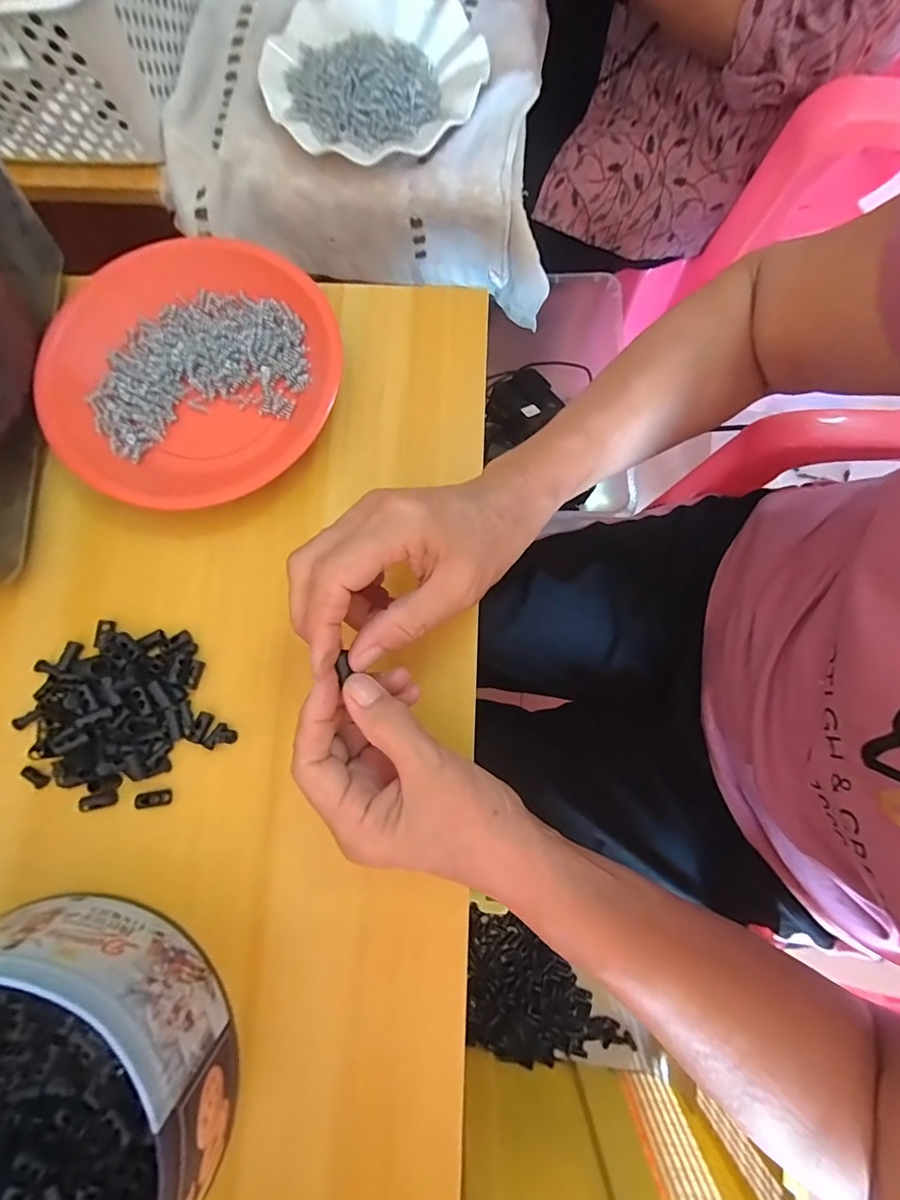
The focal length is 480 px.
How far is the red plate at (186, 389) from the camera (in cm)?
33.1
